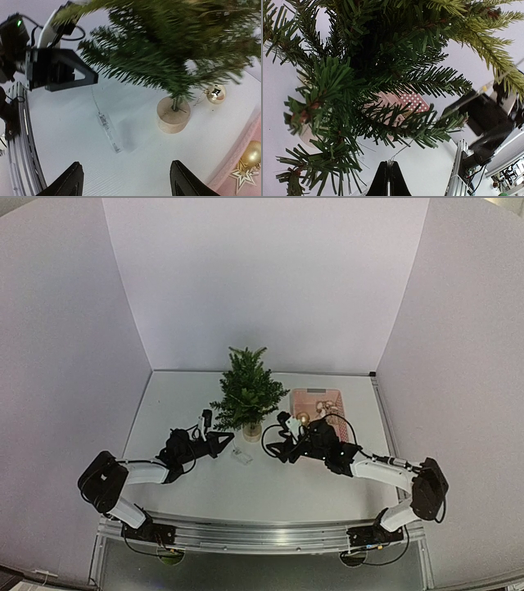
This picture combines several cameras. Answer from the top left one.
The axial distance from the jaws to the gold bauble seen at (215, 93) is 21.4 cm.
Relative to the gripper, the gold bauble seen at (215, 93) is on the right.
